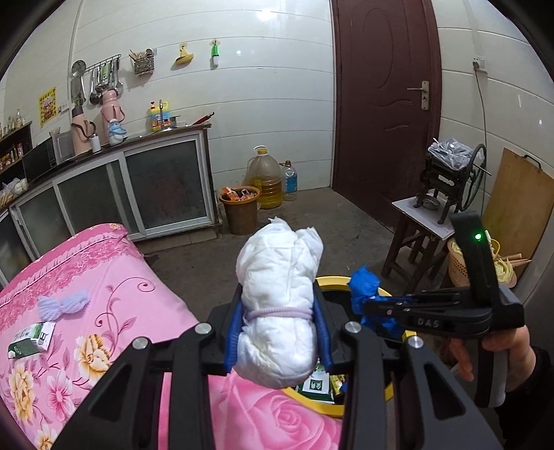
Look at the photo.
<question>How far is the dark door at (384,104) from me, looking through this camera?
A: 0.325 m B: 0.606 m C: 1.130 m</question>
<answer>C</answer>
<question>please estimate depth for the kitchen cabinet at (139,183)
A: 1.025 m B: 1.896 m</question>
<answer>A</answer>
<question>What's the camera depth reading for the oil jug at (265,180)?
A: 0.445 m B: 1.646 m C: 0.856 m</question>
<answer>B</answer>
<question>Depth-wise, the wooden stool at (416,242) or the brown bucket at (241,211): which comes first?
A: the brown bucket B: the wooden stool</question>
<answer>B</answer>
<question>How far does the point at (304,72) lie from the point of view of this shot?
A: 8.243 m B: 4.608 m C: 1.440 m D: 2.576 m</question>
<answer>C</answer>
